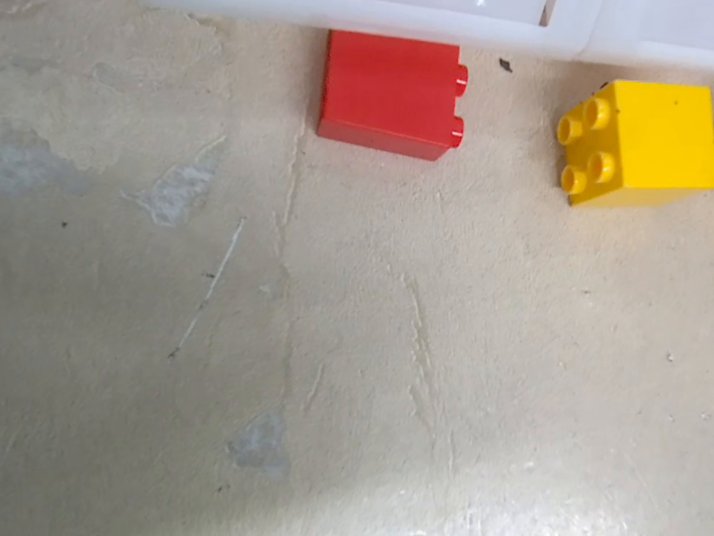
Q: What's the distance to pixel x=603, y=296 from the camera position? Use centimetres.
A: Seen from the camera, pixel x=603, y=296 lies at a depth of 19.2 centimetres.
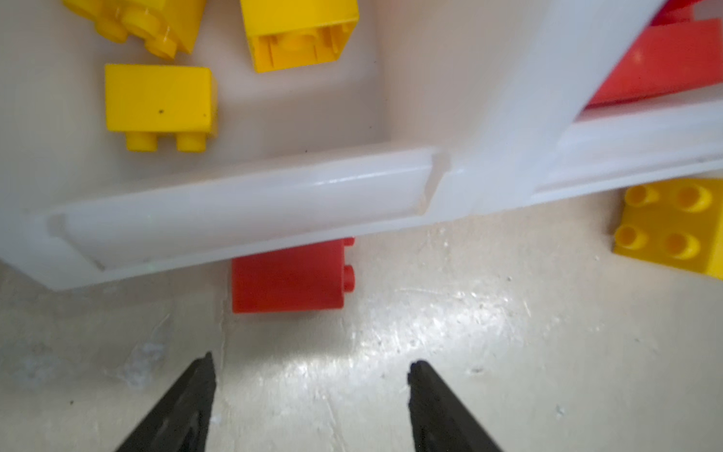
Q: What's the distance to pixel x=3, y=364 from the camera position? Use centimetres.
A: Seen from the camera, pixel x=3, y=364 lies at a depth of 10.2 centimetres.
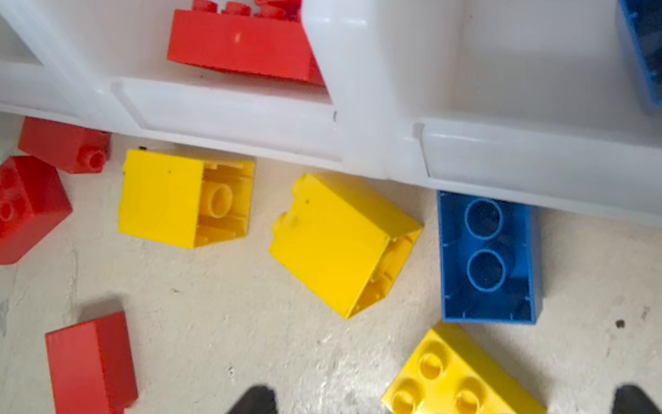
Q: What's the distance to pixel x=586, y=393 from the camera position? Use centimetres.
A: Seen from the camera, pixel x=586, y=393 lies at a depth of 18.4 centimetres.
